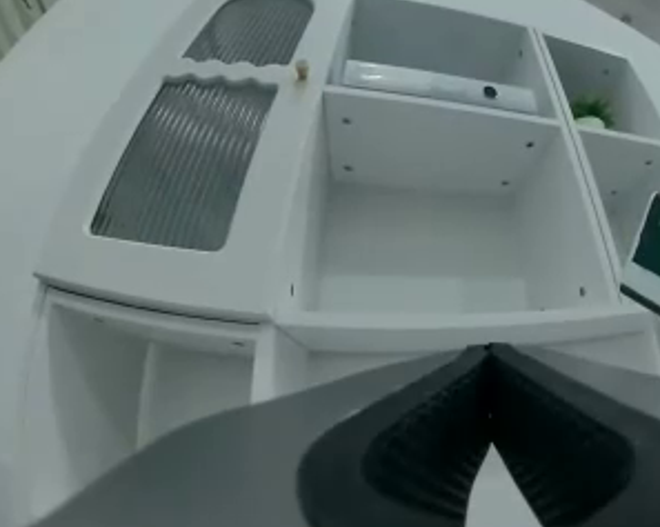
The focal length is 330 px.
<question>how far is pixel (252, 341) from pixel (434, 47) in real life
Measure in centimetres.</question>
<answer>It's about 67.2 cm.</answer>
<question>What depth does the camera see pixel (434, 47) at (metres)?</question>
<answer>It's about 0.624 m away.</answer>
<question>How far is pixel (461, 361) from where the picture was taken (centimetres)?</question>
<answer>Estimated at 9.9 cm.</answer>
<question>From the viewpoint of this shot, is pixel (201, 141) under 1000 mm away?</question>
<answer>Yep</answer>
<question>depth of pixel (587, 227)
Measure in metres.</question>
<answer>I'd say 0.359 m.</answer>
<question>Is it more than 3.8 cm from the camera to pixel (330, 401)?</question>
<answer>Yep</answer>
